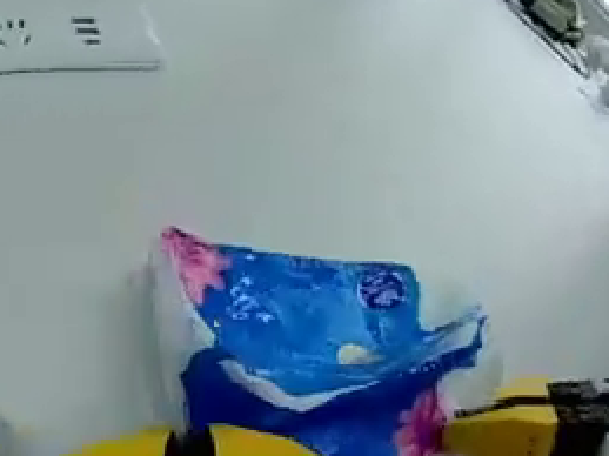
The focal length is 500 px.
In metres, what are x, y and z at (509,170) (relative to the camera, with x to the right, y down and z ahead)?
(0.173, -0.045, 0.390)

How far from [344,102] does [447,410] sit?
20.0 cm

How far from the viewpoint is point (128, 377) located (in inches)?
5.73

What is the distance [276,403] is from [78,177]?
11.8 centimetres

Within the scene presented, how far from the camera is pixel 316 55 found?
13.07 inches

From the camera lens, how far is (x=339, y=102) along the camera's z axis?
1.009 ft

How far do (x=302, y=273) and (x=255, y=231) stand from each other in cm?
5.2

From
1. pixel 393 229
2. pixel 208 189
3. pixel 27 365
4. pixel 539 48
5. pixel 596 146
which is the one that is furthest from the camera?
pixel 539 48

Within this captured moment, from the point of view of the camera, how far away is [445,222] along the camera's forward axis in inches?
11.44

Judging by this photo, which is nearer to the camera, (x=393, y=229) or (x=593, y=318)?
(x=393, y=229)

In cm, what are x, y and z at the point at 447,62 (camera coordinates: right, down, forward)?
(15.1, -16.2, 47.0)

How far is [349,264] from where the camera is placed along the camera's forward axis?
0.181 m

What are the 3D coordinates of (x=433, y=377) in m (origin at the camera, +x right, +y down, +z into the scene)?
(0.050, 0.054, 0.175)

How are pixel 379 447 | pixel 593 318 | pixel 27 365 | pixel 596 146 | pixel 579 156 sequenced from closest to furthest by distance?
1. pixel 27 365
2. pixel 379 447
3. pixel 593 318
4. pixel 579 156
5. pixel 596 146

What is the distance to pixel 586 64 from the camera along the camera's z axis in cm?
113.4

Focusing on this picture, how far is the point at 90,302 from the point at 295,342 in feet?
0.227

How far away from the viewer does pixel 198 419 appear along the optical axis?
113 millimetres

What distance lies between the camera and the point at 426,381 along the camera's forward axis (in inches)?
6.81

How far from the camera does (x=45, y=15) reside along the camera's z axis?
0.734 feet

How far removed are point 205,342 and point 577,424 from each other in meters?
0.131

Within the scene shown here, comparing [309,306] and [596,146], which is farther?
[596,146]

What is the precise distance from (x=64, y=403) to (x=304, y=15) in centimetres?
33.2

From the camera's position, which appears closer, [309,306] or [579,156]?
[309,306]
